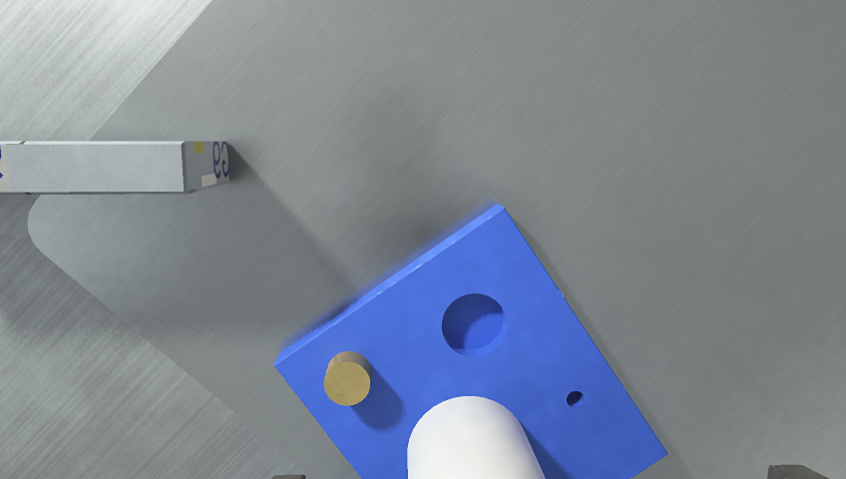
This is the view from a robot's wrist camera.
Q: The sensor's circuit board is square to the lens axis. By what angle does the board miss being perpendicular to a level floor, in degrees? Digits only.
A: 81
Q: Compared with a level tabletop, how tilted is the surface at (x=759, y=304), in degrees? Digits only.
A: 0
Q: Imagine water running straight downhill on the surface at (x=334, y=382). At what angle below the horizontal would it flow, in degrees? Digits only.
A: 0
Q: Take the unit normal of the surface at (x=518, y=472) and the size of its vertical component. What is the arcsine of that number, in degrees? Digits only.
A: 0
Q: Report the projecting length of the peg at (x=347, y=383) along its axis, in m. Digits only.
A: 0.01
